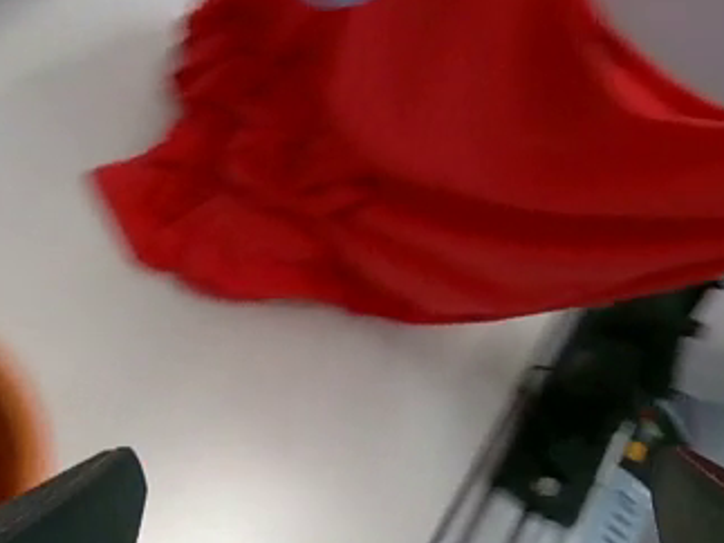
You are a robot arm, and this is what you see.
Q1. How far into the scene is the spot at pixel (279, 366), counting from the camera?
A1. 59.7 centimetres

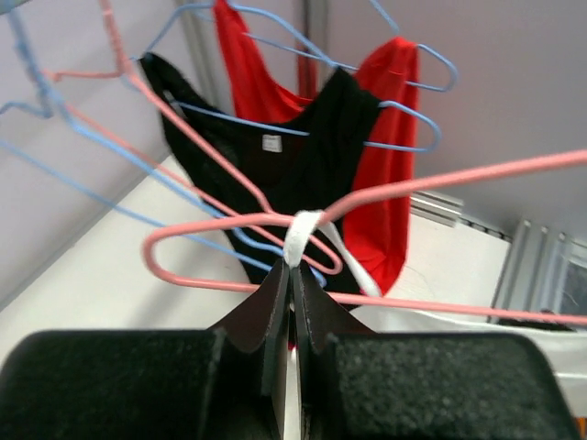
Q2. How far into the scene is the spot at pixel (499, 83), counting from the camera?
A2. 48.6 centimetres

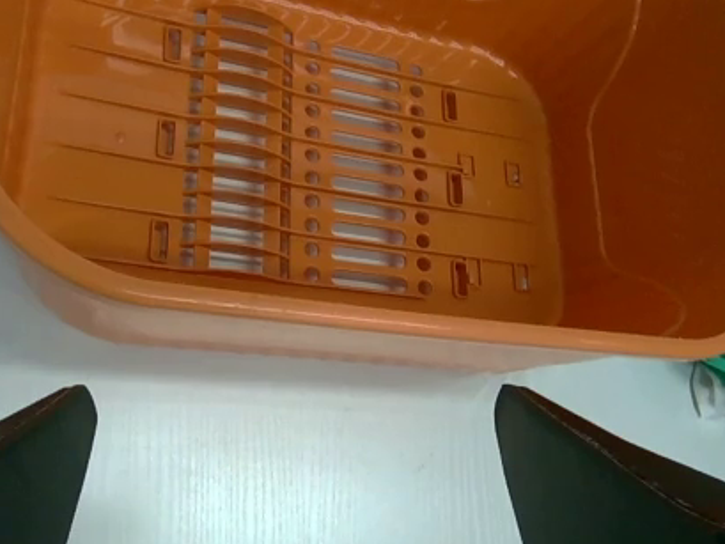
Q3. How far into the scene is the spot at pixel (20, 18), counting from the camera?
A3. 34.1 centimetres

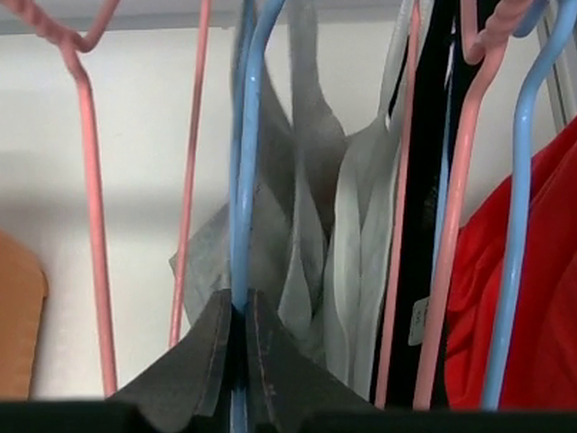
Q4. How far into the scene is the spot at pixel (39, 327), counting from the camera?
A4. 55.0 centimetres

